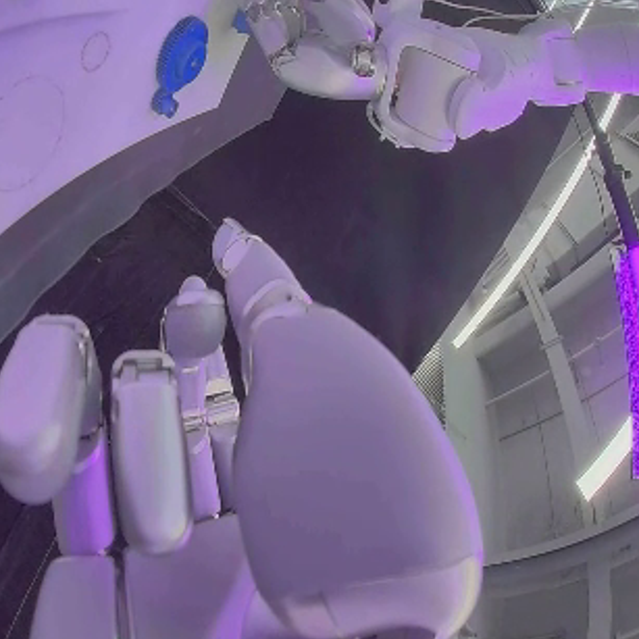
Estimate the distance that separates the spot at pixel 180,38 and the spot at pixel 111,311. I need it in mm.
653
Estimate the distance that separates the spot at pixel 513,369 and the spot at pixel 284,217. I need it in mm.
2804
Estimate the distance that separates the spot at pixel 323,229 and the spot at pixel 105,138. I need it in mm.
891
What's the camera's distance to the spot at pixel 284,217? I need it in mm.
983
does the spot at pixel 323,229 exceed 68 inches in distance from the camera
No
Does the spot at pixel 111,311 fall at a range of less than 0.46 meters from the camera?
No
